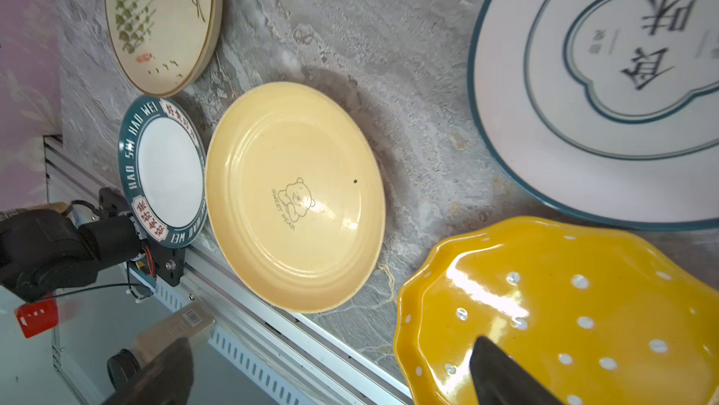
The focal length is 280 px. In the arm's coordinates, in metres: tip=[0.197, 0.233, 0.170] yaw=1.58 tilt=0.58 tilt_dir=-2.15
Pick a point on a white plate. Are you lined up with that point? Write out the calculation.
White plate: at (599, 71)
Going straight down, the gripper lands at: (419, 228)
Gap right in the image: about 0.099 m
Gap up in the image: about 0.104 m
Image right, in the arm's axes = (cos(yaw), sin(yaw)) = (cos(1.58), sin(1.58)) = (-0.009, 1.000)
Image up, in the arm's axes = (-sin(yaw), cos(yaw)) = (-1.000, -0.009)
Move = gap right * image right + gap up * image up = 0.099 * (-0.009, 1.000) + 0.104 * (-1.000, -0.009) = (-0.105, 0.098) m
Target = tip + move = (0.197, 0.233) + (-0.105, 0.098) = (0.092, 0.331) m
Length of the move = sqrt((-0.105)^2 + 0.098^2) = 0.144 m
Lined up (within 0.02 m)? 0.144 >= 0.02, so no
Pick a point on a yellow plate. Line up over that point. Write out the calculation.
Yellow plate: at (292, 175)
Going straight down, the gripper lands at: (419, 228)
Gap right in the image: about -0.123 m
Gap up in the image: about 0.037 m
Image right, in the arm's axes = (cos(yaw), sin(yaw)) = (cos(1.58), sin(1.58)) = (-0.009, 1.000)
Image up, in the arm's axes = (-sin(yaw), cos(yaw)) = (-1.000, -0.009)
Move = gap right * image right + gap up * image up = -0.123 * (-0.009, 1.000) + 0.037 * (-1.000, -0.009) = (-0.036, -0.123) m
Target = tip + move = (0.197, 0.233) + (-0.036, -0.123) = (0.161, 0.110) m
Length of the move = sqrt((-0.036)^2 + (-0.123)^2) = 0.128 m
Lined up before the move (within 0.02 m)? 0.128 >= 0.02, so no
